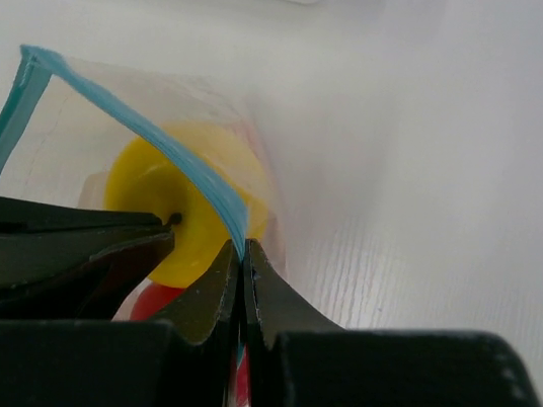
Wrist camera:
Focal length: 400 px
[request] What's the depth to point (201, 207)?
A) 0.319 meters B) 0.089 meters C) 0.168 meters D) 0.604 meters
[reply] C)
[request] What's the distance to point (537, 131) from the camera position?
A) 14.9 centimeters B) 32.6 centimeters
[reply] B)
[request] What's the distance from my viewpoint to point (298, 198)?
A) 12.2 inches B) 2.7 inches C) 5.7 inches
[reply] A)
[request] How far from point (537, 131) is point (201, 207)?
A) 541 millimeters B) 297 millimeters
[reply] B)
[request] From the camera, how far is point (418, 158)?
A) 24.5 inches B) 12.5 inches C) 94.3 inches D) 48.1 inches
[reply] B)
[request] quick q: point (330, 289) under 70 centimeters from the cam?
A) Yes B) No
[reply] A)
